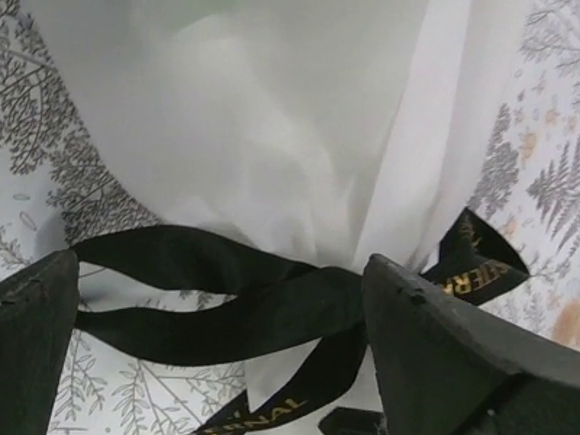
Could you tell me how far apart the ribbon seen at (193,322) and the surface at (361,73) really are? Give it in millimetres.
114 mm or so.
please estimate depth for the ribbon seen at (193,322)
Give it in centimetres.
About 22.3 cm.
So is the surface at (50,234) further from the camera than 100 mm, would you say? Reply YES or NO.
YES
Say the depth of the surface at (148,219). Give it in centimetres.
I'd estimate 23.1 cm.
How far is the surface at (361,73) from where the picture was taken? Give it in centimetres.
Somewhere near 19.8 cm.
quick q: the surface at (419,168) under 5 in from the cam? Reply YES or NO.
NO
